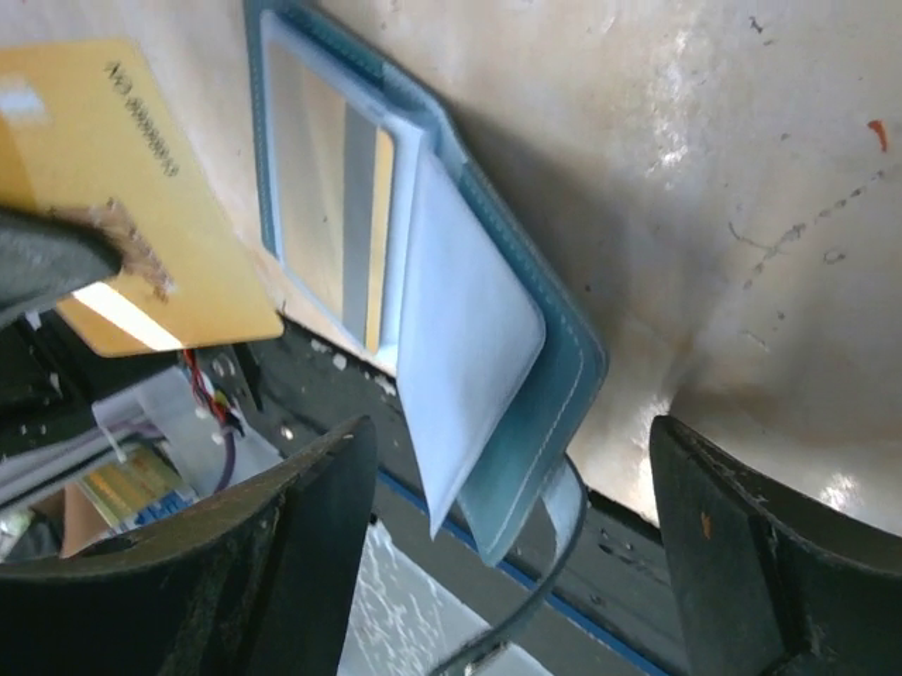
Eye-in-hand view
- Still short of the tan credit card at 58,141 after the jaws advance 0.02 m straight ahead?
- Yes.
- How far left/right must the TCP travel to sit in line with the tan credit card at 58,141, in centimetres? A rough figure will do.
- 9 cm left.
